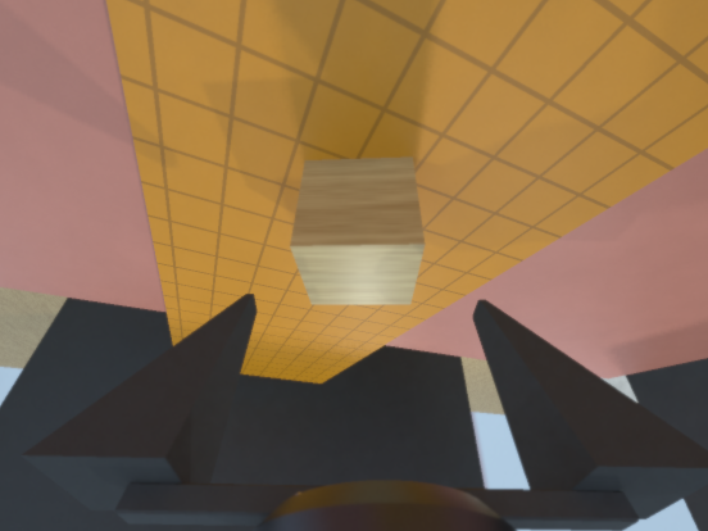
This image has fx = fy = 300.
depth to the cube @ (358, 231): 4 inches.
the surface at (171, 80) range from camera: 4 inches.
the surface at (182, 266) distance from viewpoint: 8 inches.
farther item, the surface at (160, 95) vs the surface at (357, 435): The surface at (357, 435).
